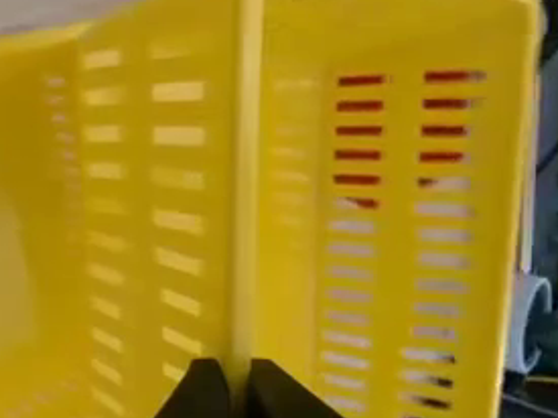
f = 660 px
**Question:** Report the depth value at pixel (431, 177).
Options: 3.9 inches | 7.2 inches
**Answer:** 7.2 inches

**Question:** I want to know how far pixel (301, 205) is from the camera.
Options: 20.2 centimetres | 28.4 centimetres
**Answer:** 20.2 centimetres

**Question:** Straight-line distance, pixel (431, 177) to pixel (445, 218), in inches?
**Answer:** 0.4 inches

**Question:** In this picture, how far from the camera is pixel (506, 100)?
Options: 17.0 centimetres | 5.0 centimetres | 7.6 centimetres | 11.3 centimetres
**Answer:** 17.0 centimetres

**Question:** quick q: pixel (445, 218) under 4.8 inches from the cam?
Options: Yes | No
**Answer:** No

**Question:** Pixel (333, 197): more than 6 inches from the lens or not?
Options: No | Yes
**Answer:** Yes

